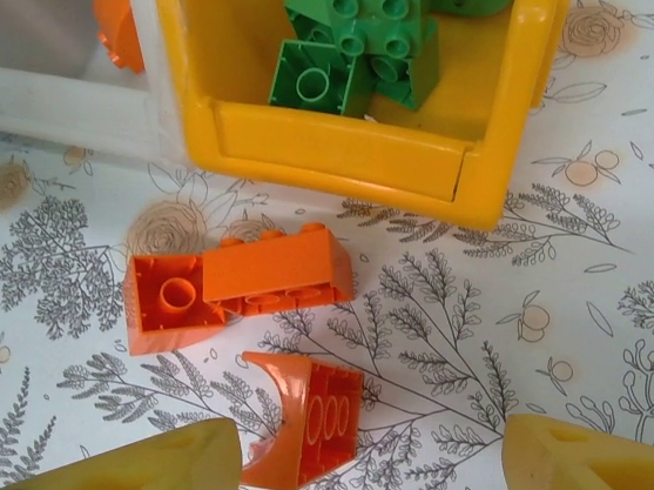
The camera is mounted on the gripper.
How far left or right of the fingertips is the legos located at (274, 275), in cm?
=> It's 3.2 cm left.
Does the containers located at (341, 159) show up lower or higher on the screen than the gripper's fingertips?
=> The containers located at (341, 159) is higher in the picture.
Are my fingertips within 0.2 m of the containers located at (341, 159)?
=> Yep.
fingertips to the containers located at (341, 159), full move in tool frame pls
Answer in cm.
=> You'd move 0.9 cm left, 3.7 cm up and 9.0 cm forward.
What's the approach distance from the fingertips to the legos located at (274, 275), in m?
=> 0.071 m ahead.
